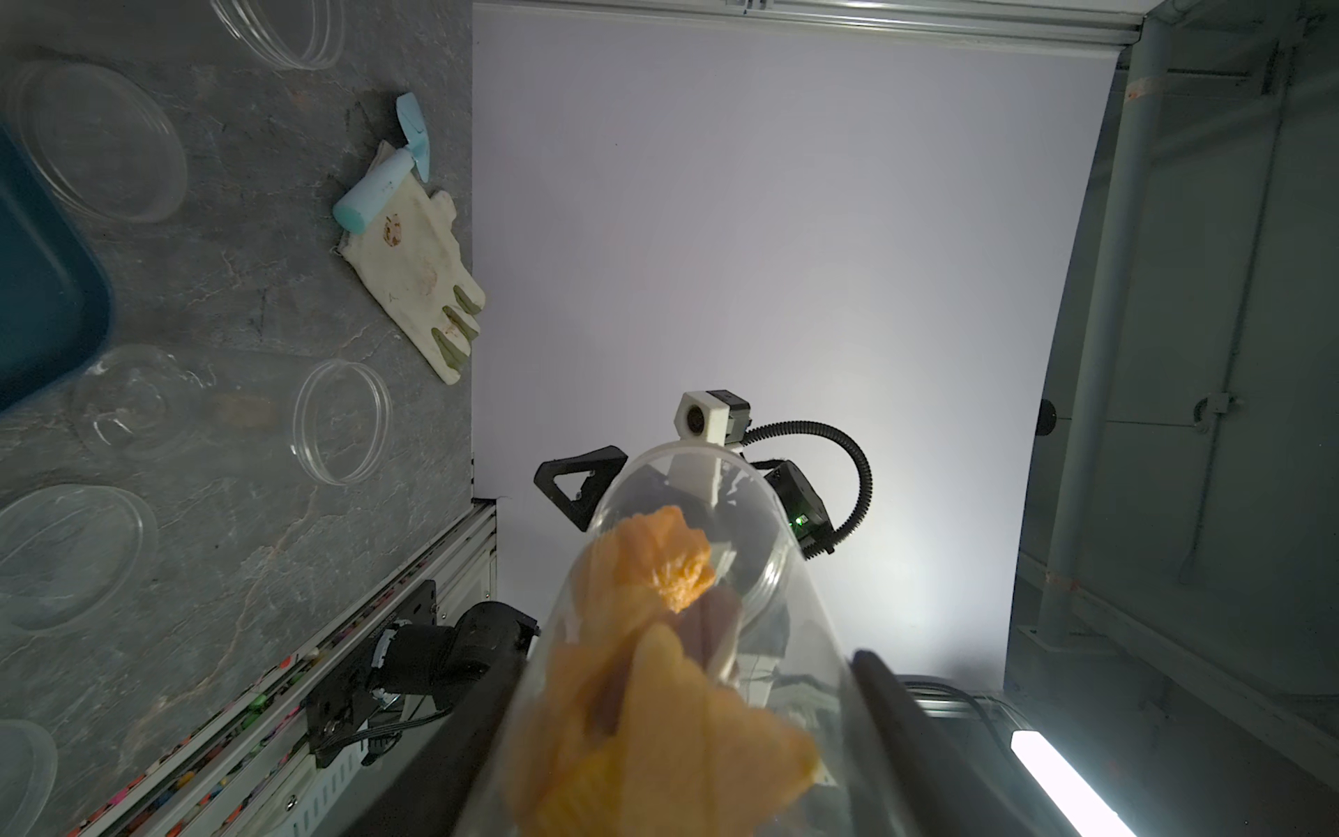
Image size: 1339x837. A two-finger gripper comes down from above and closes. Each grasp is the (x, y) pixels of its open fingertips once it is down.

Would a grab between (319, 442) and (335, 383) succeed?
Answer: No

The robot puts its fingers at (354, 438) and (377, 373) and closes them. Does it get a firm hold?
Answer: Yes

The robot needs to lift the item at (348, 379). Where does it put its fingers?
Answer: [[340, 417], [368, 362]]

